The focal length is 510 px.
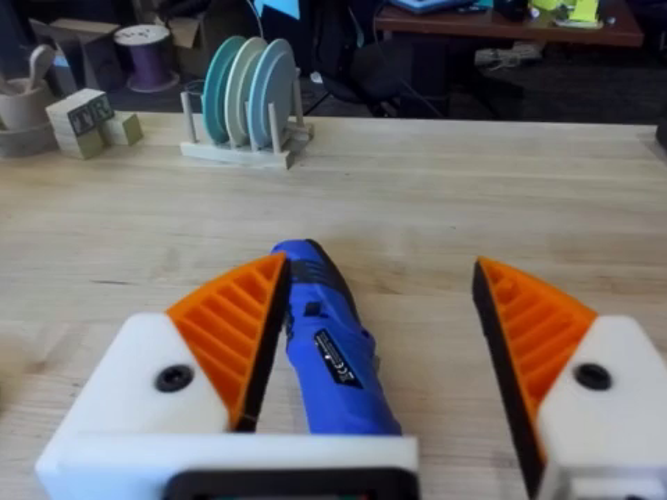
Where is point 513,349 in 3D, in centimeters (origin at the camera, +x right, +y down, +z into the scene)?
(4.9, 2.7, 13.6)

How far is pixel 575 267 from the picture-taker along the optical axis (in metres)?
0.408

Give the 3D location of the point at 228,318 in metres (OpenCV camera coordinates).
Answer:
(-0.030, 0.020, 0.151)

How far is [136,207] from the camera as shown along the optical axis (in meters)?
0.496

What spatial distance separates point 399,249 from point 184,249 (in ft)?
0.606

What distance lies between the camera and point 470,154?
21.30 inches

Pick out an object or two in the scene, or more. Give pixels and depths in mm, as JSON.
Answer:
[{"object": "blue screwdriver", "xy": [332, 346], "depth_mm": 311}]

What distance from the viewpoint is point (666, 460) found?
0.313 ft

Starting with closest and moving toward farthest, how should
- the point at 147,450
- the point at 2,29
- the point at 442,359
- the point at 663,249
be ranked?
the point at 147,450
the point at 442,359
the point at 663,249
the point at 2,29

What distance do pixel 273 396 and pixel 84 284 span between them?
0.193 m

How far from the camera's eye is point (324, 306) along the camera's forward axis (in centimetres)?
34.1

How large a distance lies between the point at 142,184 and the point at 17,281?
0.147 metres

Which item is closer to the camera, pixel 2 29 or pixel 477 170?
pixel 477 170

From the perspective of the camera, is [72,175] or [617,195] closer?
[617,195]

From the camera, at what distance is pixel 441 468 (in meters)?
0.294

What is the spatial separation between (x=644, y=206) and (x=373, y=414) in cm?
35.6

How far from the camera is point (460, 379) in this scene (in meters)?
0.337

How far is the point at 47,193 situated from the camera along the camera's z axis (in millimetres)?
521
